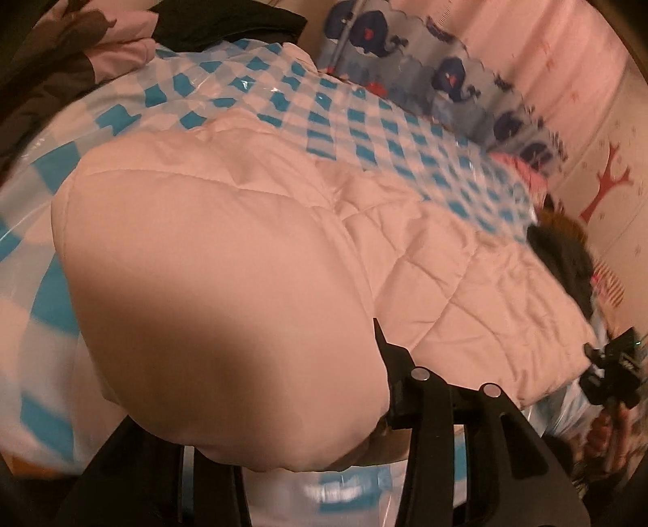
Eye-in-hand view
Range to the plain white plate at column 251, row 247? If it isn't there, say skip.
skip

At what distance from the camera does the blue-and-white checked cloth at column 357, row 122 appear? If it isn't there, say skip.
About 24.3 inches.

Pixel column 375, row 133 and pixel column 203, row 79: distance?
About 18.2 inches.

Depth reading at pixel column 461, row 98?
About 32.7 inches.

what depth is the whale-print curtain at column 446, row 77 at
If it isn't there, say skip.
About 29.6 inches.

